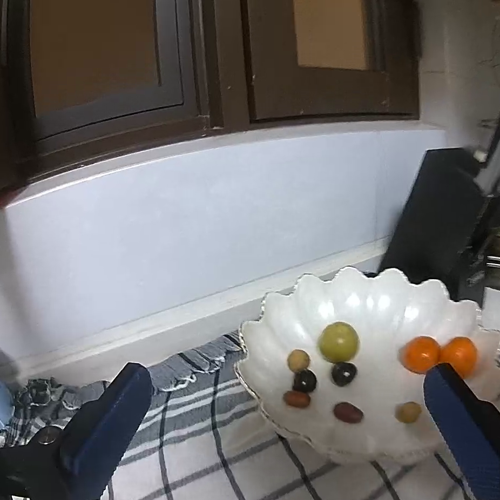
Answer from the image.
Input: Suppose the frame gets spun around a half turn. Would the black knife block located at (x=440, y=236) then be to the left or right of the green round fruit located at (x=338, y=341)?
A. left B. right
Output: A.
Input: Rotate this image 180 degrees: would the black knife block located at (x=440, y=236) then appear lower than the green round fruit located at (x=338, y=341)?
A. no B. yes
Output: B.
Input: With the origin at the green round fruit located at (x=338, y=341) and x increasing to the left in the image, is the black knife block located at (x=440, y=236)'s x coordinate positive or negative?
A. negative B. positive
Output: A.
